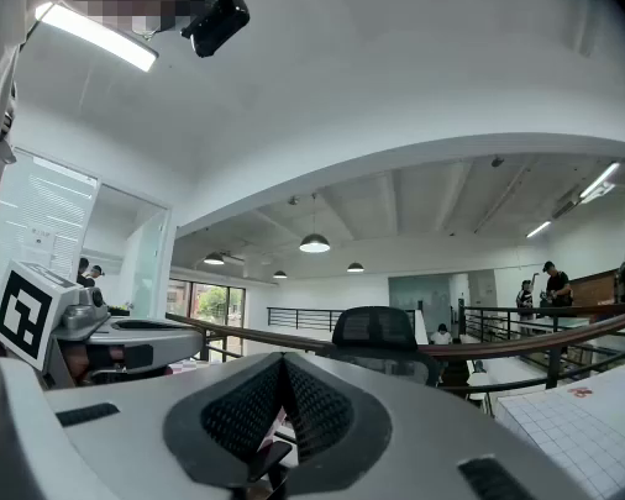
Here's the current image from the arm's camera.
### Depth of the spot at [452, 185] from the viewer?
Depth: 372.7 centimeters.

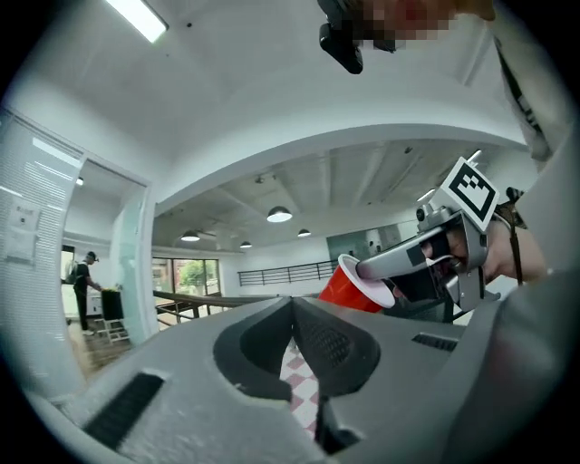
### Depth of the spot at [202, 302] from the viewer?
Depth: 104.5 centimeters.

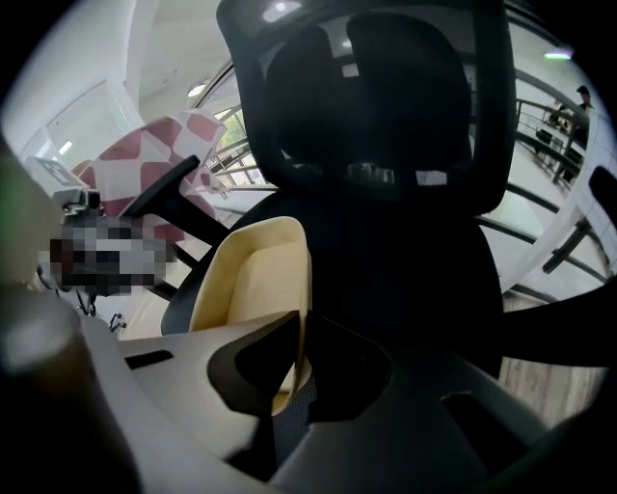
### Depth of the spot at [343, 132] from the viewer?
Depth: 19.9 centimeters.

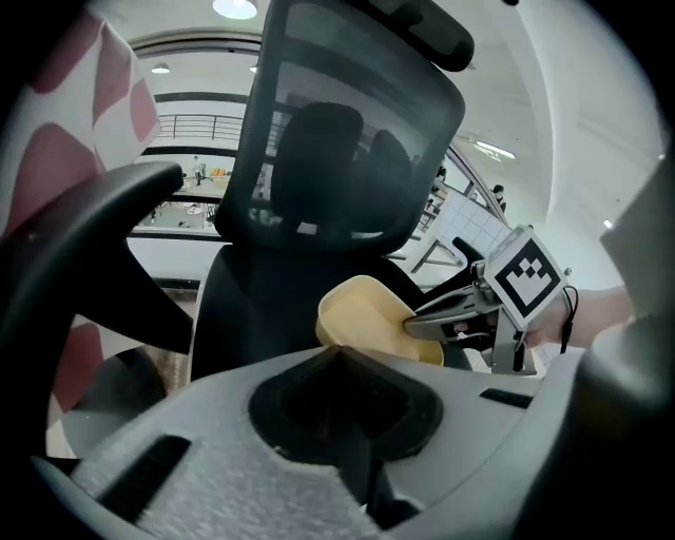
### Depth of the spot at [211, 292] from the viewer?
Depth: 20.8 centimeters.

